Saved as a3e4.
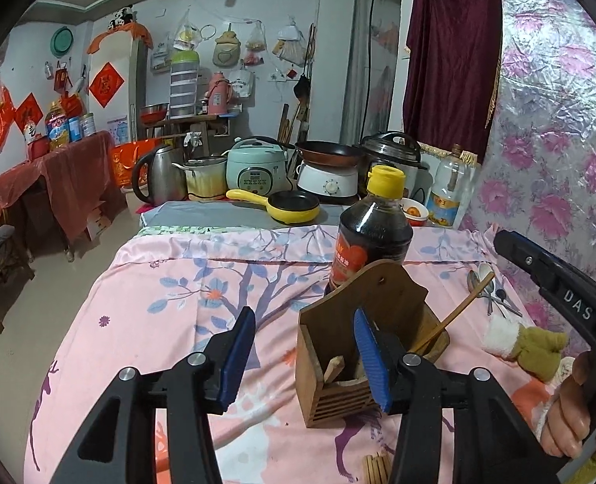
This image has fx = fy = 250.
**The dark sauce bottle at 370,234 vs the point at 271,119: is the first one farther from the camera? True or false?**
False.

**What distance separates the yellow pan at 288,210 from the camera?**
About 25.5 in.

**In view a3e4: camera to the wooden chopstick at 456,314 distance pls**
About 7.7 in.

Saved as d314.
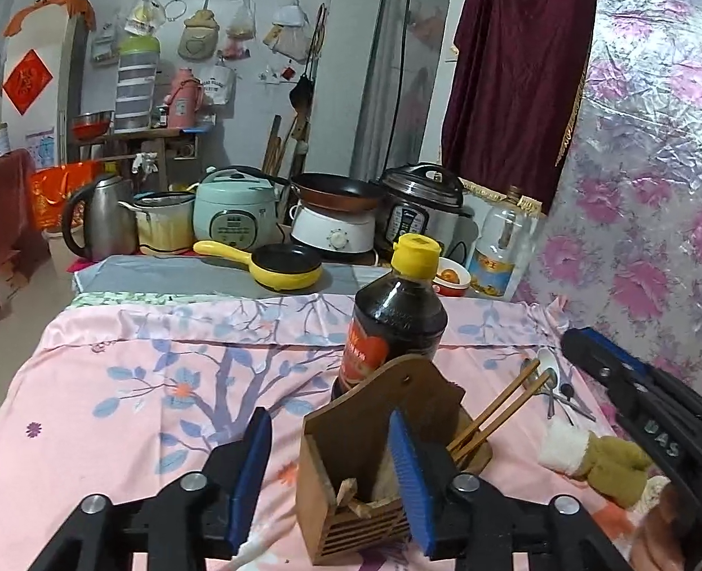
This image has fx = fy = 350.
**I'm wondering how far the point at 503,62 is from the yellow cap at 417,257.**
About 37.3 in.

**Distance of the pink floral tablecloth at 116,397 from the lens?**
About 14.0 in.

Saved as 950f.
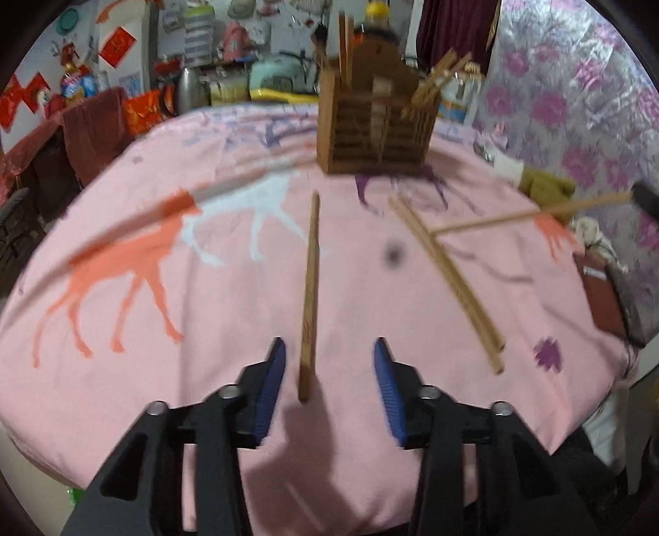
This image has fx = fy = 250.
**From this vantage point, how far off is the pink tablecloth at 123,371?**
About 4.5 in.

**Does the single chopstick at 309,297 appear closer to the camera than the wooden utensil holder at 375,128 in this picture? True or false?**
True.

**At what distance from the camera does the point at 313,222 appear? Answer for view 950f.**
About 9.1 in.

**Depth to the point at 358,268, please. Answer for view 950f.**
About 7.8 in.

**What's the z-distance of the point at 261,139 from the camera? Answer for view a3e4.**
About 30.8 in.

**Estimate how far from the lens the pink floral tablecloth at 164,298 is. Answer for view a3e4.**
About 15.3 in.

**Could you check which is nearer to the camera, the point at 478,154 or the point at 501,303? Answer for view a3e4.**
The point at 501,303.

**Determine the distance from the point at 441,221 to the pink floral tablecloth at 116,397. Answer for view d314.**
About 34.0 in.

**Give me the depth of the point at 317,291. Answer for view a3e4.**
About 17.2 in.

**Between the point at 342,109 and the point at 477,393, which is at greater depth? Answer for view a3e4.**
The point at 342,109.

